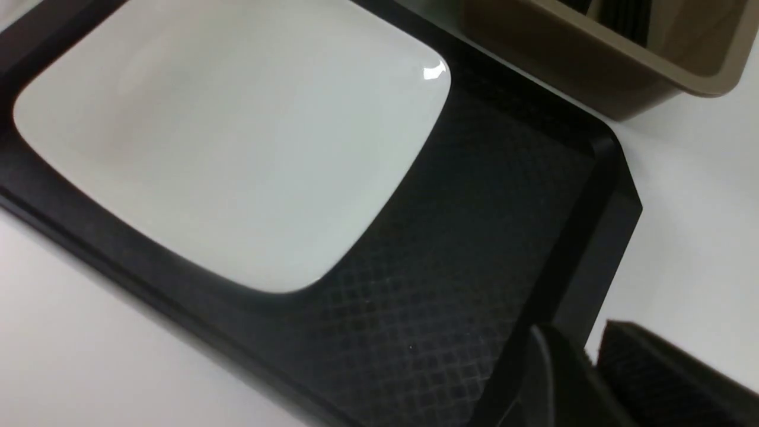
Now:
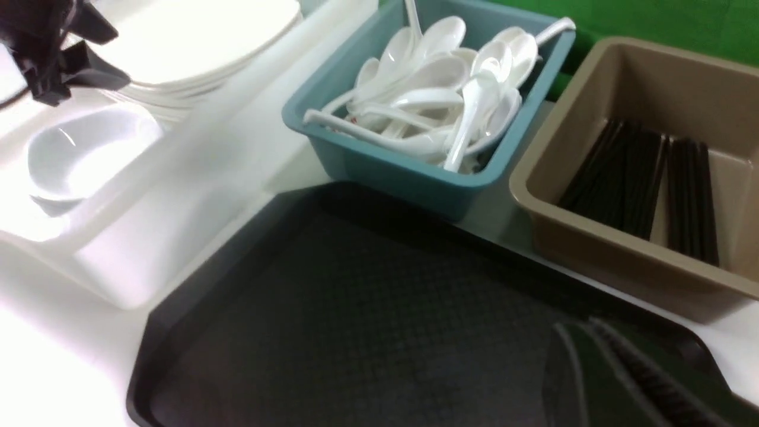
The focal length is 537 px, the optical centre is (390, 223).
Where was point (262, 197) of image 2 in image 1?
out of view
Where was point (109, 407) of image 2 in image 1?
out of view
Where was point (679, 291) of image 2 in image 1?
[605, 81]
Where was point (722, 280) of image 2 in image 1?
[655, 65]
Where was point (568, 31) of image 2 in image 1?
out of view
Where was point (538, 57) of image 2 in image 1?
out of view
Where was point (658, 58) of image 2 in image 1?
out of view
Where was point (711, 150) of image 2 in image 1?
out of view
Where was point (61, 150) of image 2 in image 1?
out of view
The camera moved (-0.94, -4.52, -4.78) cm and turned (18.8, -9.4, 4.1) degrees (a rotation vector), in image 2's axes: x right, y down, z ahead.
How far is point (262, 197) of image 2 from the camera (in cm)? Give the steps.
In image 1: out of view, so can't triangulate
Estimated depth ~ 59.2 cm
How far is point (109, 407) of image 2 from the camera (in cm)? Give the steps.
In image 1: out of view, so can't triangulate
Estimated depth ~ 42.9 cm
